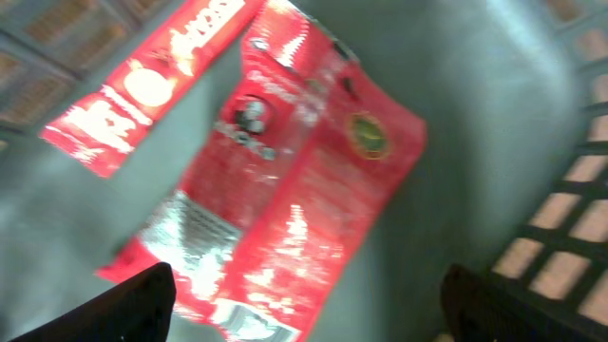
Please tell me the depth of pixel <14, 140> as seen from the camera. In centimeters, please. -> 13.9cm
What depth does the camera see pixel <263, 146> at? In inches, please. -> 6.5in
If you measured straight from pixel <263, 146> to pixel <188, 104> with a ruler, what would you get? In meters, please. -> 0.046m
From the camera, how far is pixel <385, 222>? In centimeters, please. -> 18.3cm
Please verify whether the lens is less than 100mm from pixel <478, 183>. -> no
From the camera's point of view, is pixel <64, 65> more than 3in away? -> yes
